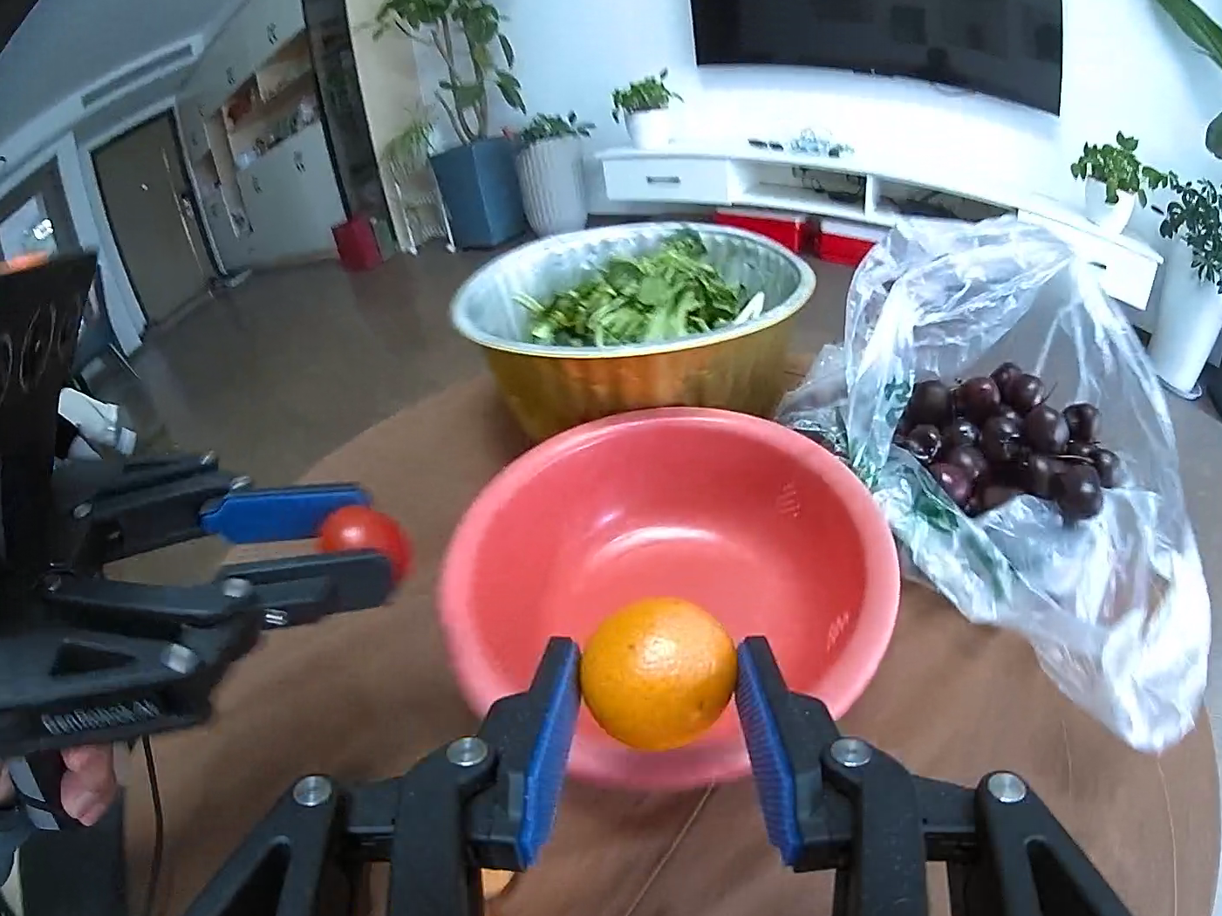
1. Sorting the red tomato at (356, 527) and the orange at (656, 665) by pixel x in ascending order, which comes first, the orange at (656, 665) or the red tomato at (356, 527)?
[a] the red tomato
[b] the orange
a
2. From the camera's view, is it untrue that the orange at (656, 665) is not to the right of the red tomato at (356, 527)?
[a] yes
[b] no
a
